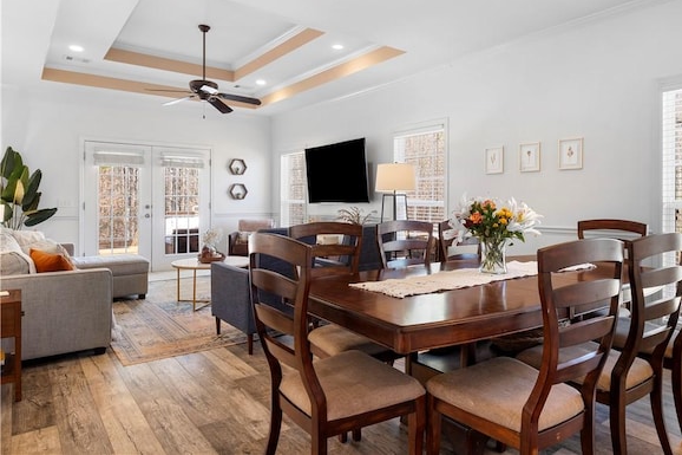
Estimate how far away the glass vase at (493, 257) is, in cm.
231.1
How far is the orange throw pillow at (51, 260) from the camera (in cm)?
335.9
